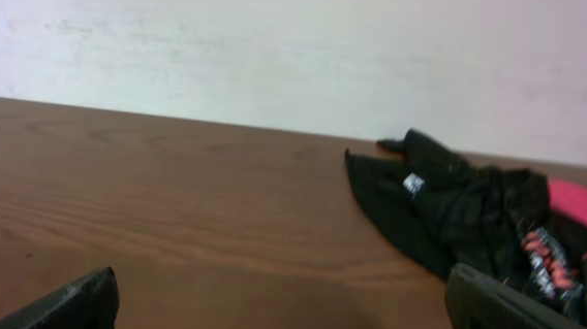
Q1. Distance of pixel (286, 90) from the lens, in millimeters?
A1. 587 mm

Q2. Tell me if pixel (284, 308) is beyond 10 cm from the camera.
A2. Yes

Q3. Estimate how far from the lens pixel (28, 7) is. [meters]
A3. 0.557 m

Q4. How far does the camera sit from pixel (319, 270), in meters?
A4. 0.328 m

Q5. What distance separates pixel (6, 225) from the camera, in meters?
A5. 0.332 m

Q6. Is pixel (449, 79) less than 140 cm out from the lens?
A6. Yes

